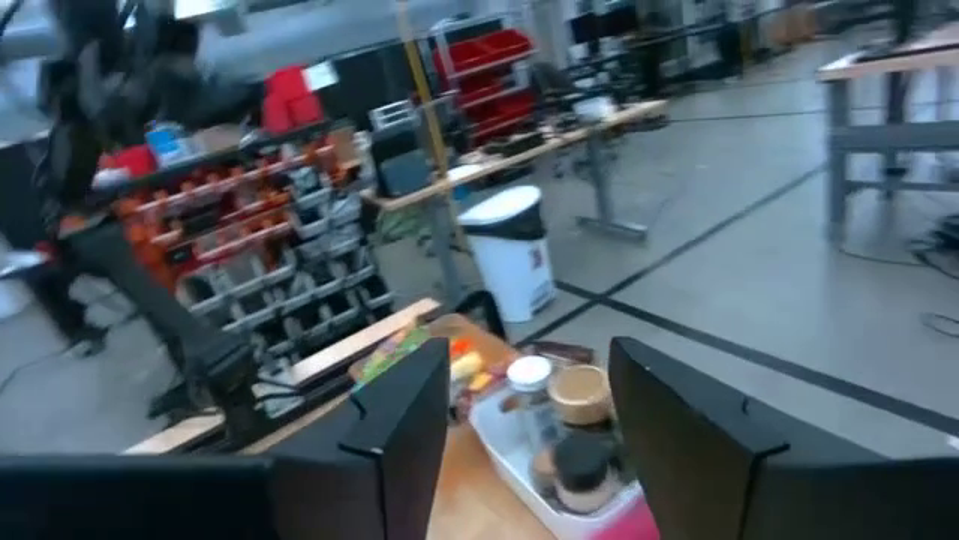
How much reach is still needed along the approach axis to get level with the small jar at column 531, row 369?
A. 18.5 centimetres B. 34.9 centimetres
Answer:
B.
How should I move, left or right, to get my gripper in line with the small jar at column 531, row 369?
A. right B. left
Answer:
A.
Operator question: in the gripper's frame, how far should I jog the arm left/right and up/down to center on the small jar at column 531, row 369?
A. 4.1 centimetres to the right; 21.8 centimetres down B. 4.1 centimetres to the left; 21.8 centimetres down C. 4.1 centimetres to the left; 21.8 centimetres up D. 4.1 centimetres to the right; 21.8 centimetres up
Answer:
A.
